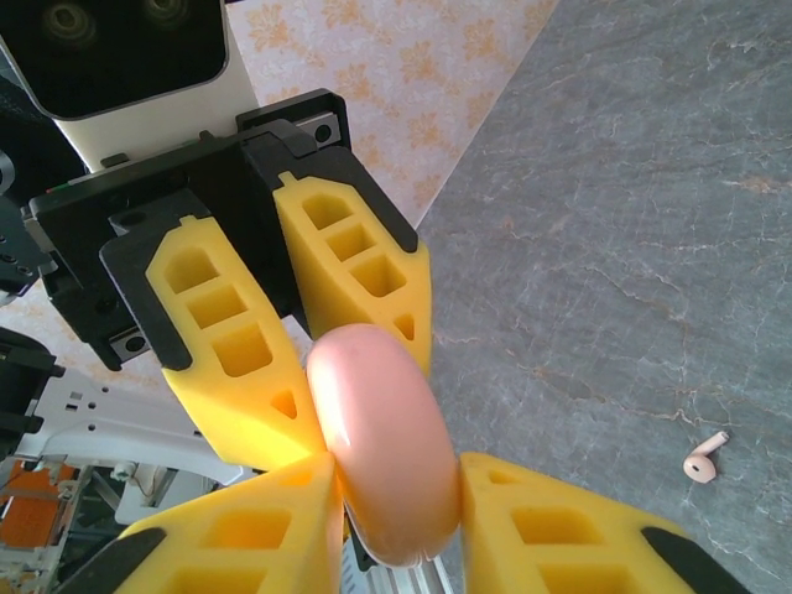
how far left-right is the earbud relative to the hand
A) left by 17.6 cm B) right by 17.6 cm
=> B
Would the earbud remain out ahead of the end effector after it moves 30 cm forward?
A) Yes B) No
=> B
